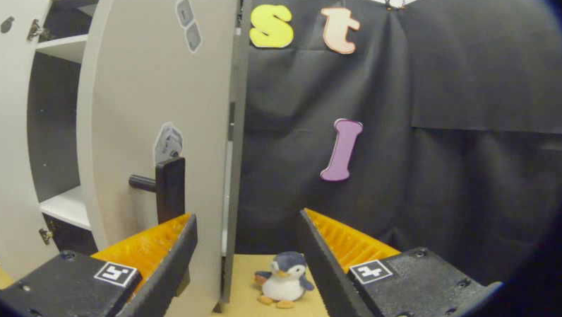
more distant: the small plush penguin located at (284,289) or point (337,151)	Point (337,151).
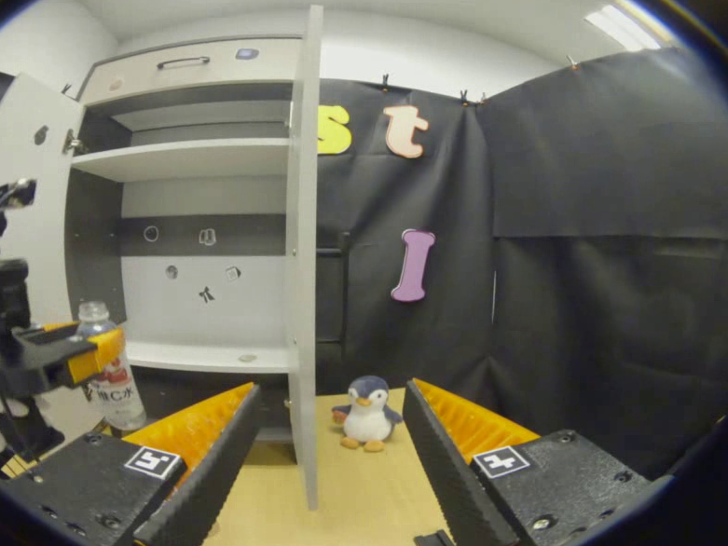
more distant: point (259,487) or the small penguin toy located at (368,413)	The small penguin toy located at (368,413).
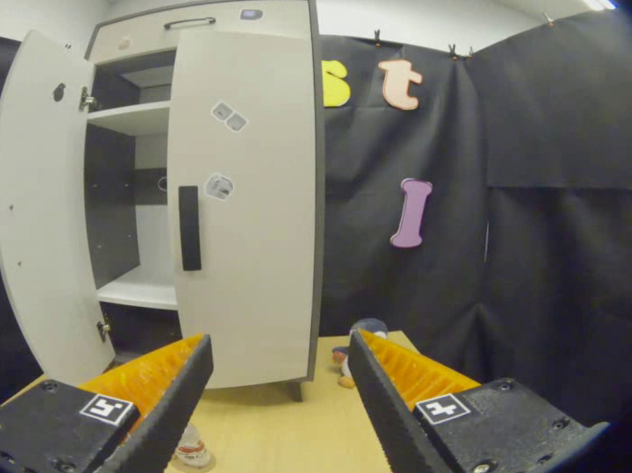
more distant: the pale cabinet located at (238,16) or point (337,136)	Point (337,136).
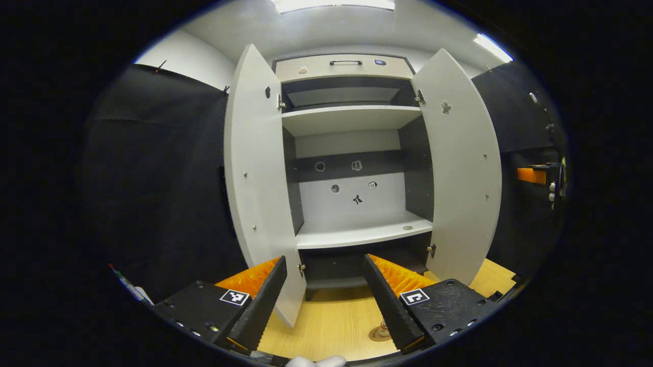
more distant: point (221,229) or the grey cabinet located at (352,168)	Point (221,229).
